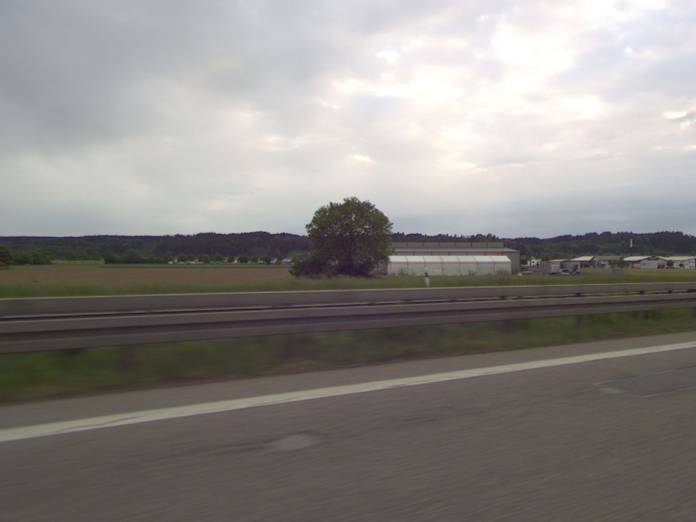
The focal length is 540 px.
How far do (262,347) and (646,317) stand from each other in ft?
28.7

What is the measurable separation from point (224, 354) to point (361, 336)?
2.46 metres

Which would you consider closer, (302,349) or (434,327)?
(302,349)

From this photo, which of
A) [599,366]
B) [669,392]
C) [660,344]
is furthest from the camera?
[660,344]

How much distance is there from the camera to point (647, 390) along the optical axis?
584 centimetres

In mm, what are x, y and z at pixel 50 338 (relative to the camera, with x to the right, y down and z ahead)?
(-3074, 770, 5693)

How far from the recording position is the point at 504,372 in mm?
6702

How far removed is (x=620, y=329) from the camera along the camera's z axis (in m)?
10.0

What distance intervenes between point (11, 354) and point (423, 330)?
19.9 feet

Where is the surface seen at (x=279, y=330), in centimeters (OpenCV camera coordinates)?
(-87, 84, 684)

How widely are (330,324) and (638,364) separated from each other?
14.0 ft

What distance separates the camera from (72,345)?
5.78 meters

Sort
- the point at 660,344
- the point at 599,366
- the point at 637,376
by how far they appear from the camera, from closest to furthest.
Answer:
the point at 637,376 → the point at 599,366 → the point at 660,344

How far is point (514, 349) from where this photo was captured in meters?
8.18

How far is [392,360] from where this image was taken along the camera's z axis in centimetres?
721

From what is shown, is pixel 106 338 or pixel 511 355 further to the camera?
pixel 511 355

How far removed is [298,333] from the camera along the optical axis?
6966mm

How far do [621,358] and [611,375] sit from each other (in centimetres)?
126

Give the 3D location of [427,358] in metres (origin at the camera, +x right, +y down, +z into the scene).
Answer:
(1.10, 1.29, 7.36)

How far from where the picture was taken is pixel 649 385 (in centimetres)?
609

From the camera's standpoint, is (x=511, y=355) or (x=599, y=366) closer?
(x=599, y=366)

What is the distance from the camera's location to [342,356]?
23.7 ft

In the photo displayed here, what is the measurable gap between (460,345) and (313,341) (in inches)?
86.2
